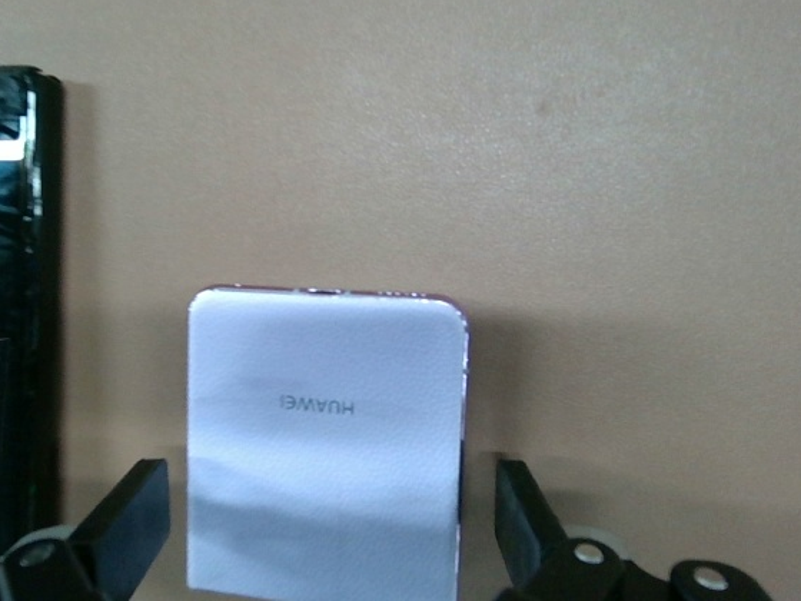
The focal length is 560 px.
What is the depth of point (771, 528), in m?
0.142
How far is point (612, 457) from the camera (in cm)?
14.7
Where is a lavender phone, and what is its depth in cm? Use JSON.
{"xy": [322, 435], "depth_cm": 14.2}
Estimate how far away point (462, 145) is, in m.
0.148
